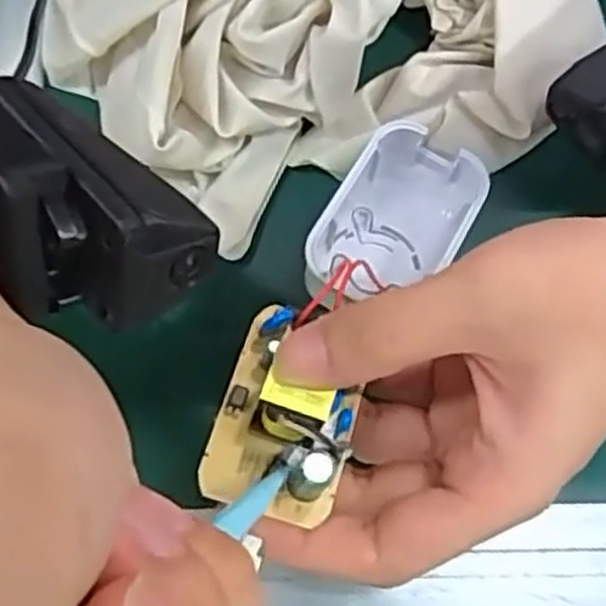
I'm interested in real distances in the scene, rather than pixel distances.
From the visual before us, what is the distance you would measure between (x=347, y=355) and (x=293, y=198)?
11.2 centimetres

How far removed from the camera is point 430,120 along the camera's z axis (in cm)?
29.8

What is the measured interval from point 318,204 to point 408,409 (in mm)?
94

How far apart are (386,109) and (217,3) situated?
0.074 m

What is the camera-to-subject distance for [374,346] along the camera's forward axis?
0.213 metres

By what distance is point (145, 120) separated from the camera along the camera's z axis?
0.904 ft

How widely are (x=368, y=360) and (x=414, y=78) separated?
0.439 feet

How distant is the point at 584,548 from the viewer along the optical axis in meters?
0.292

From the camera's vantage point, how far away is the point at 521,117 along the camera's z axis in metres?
0.288

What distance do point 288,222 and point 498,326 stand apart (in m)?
0.126

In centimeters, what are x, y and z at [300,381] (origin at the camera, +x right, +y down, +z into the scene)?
(0.0, 2.1, 22.5)

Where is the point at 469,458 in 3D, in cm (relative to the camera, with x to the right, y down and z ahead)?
(4.5, 4.1, 21.9)

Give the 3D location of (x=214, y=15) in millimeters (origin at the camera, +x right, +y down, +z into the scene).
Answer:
(-30, -98, 277)

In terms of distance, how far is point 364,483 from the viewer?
0.244 m

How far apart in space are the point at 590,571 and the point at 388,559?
0.373ft

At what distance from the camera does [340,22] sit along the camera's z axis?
0.264m

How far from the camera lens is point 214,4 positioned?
0.910ft

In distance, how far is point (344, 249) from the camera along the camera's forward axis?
0.301 m
